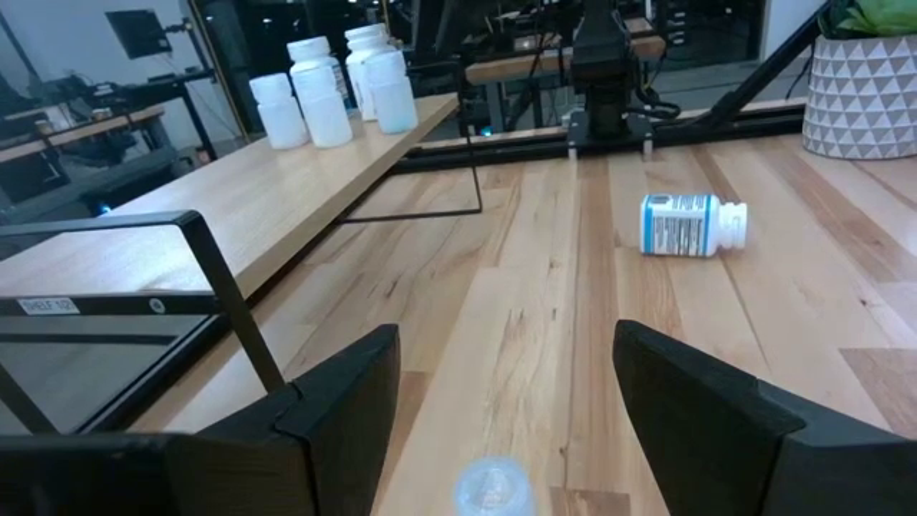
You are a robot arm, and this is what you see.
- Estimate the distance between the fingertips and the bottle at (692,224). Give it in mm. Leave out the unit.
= 342
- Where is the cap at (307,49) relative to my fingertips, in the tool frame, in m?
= left 0.140 / up 0.091 / forward 0.322
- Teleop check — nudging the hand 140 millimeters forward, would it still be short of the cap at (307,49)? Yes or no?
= yes
